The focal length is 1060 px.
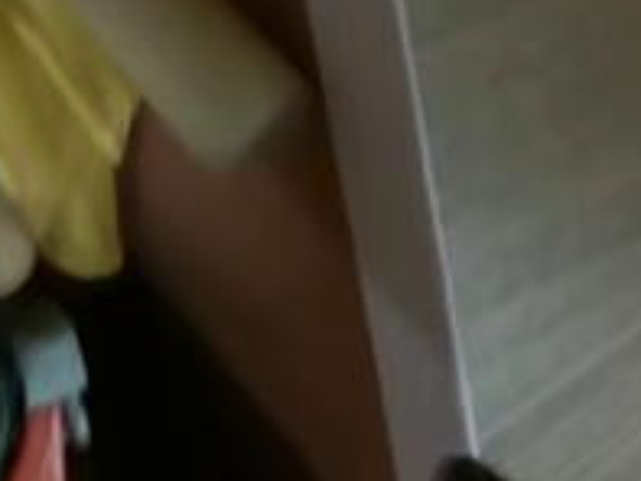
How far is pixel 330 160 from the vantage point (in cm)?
11.5

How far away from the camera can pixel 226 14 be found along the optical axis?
0.11m

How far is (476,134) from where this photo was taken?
250 mm

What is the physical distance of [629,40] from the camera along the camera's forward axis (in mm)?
278

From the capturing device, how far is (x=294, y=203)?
12.2 centimetres

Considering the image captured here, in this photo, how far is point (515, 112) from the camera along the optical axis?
257mm

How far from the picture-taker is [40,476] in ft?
0.39
